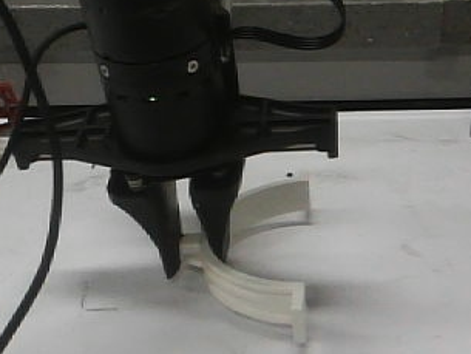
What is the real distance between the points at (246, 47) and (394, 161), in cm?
15.9
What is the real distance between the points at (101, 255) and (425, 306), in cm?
19.0
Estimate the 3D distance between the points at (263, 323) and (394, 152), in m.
0.24
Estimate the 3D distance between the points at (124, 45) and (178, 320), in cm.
15.1
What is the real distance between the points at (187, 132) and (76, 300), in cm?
12.6
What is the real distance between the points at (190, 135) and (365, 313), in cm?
13.5
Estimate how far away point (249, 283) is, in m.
0.37
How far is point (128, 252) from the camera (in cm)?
45.6
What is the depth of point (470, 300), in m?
0.41
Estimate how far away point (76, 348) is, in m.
0.37
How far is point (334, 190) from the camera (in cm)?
52.7
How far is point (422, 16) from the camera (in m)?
0.61
